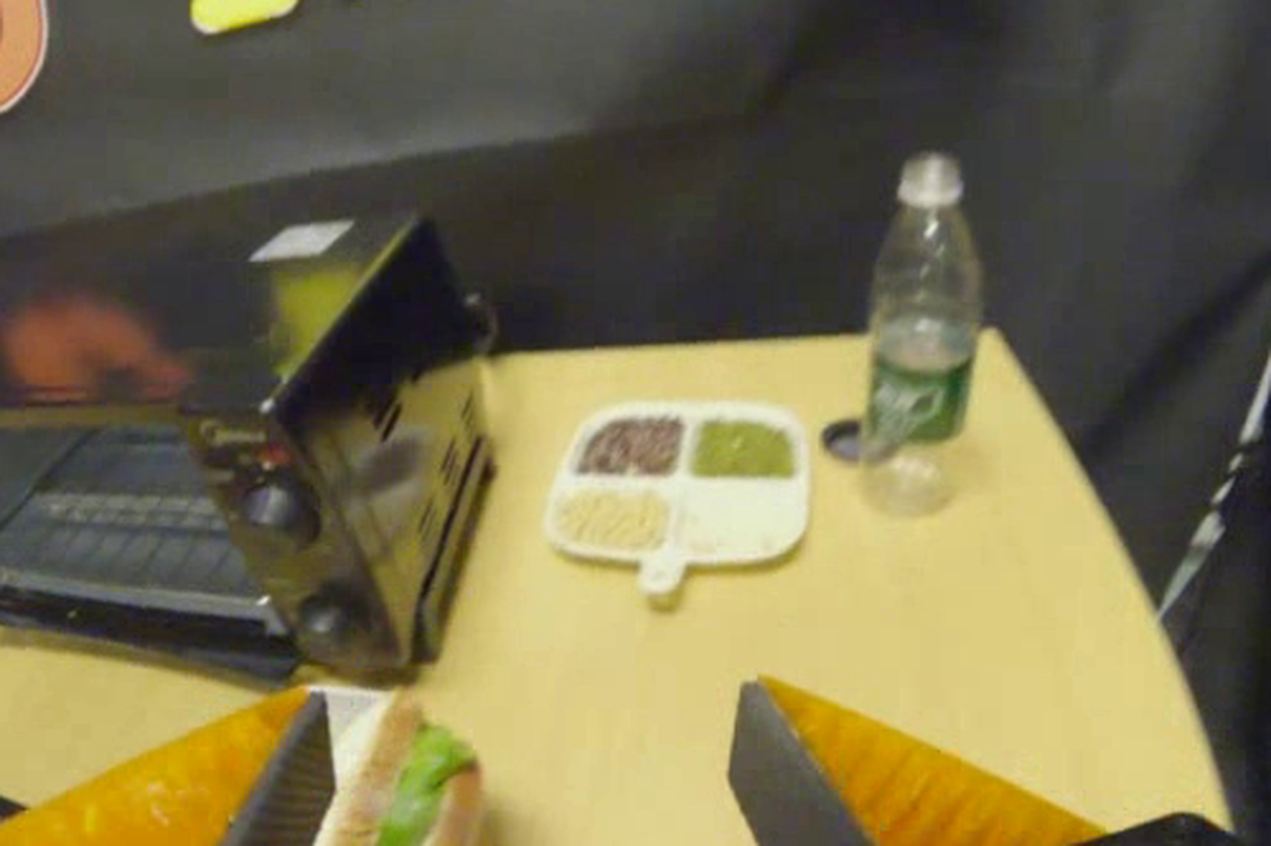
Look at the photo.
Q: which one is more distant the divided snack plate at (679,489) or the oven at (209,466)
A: The divided snack plate.
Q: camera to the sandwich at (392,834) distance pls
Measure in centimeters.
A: About 21.8 centimeters.
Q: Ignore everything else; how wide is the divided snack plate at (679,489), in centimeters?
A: About 15.9 centimeters.
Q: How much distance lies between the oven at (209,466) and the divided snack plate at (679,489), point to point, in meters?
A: About 0.285 meters.
